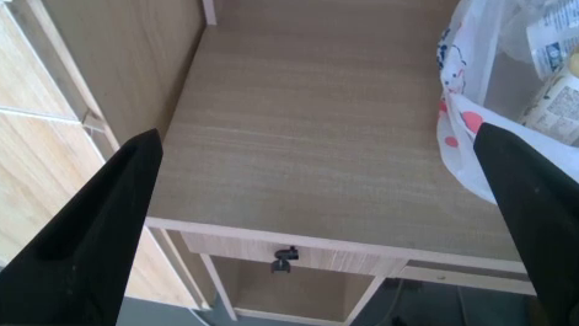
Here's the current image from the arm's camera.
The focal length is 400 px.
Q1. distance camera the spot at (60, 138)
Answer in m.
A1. 0.395 metres

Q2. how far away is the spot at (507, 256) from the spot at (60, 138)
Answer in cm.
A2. 46.8 centimetres

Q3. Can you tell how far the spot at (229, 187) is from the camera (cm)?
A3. 45.7 centimetres

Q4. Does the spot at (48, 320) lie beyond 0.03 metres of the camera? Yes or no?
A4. yes

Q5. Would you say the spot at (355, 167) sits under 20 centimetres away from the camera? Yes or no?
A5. no

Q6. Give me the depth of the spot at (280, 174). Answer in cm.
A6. 47.1 centimetres

